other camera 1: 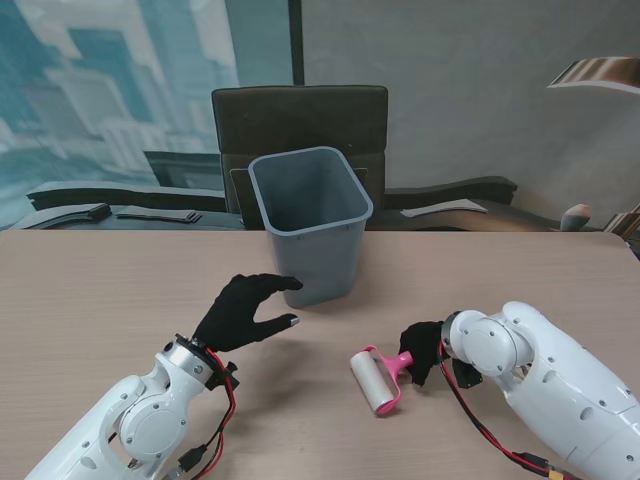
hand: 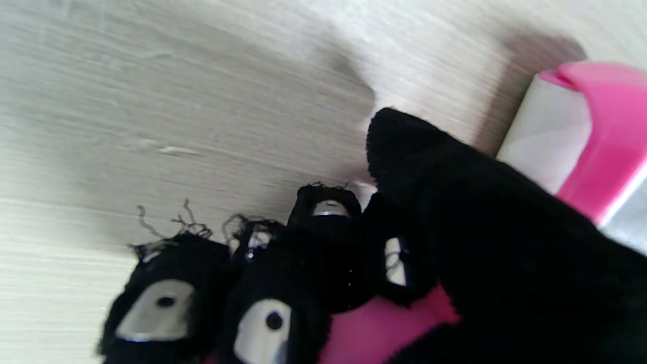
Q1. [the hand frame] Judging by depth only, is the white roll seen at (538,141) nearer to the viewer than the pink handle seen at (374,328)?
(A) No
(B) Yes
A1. (A)

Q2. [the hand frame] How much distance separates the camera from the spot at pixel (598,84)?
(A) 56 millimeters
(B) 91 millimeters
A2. (B)

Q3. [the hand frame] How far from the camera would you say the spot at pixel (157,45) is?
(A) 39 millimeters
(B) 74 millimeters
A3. (B)

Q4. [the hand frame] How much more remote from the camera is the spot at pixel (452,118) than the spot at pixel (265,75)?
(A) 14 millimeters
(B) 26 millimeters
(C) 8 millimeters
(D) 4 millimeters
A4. (B)

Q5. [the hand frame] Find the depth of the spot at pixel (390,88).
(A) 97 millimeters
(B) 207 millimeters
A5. (A)

